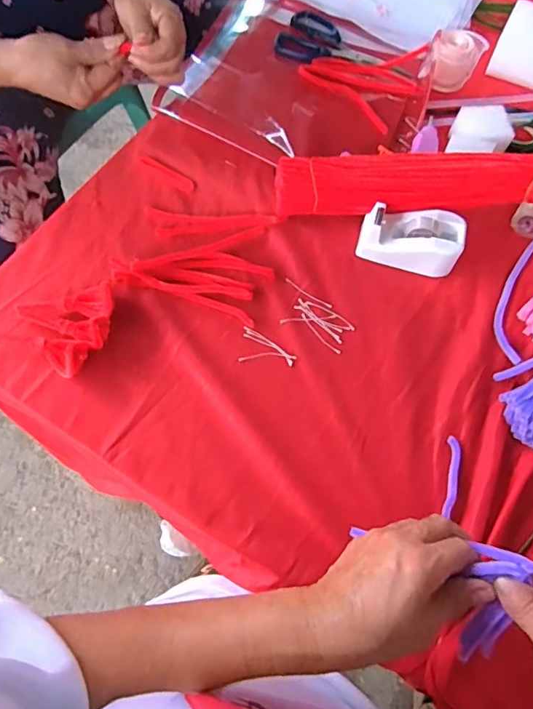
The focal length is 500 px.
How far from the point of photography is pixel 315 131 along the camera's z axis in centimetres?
60.5

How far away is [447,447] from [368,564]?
0.190 metres

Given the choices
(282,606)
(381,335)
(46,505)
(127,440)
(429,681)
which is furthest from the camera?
(46,505)

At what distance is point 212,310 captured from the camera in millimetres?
514

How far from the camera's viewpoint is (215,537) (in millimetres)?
426

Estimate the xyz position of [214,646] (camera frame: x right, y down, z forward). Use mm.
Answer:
(-31, 173, 291)

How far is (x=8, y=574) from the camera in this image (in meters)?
0.919

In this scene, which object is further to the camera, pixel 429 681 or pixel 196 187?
pixel 196 187

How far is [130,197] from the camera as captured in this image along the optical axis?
572 mm

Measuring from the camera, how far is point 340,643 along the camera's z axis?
28.5 centimetres

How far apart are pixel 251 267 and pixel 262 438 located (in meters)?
0.187

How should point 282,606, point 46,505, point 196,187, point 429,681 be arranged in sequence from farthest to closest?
point 46,505 > point 196,187 > point 429,681 > point 282,606

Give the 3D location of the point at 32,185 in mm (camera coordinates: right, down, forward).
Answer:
(-296, -214, 637)

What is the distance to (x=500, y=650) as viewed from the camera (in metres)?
0.375

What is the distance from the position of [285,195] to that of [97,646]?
43.9cm

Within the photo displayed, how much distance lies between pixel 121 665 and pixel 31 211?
0.537m

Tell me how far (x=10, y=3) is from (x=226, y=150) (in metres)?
0.297

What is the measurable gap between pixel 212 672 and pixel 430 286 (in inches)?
15.97

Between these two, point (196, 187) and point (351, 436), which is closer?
point (351, 436)

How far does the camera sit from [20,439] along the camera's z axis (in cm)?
103.5

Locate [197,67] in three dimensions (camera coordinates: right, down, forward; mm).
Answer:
(-86, -358, 629)

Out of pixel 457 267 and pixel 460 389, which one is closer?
pixel 460 389

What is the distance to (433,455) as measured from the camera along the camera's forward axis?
46.2cm
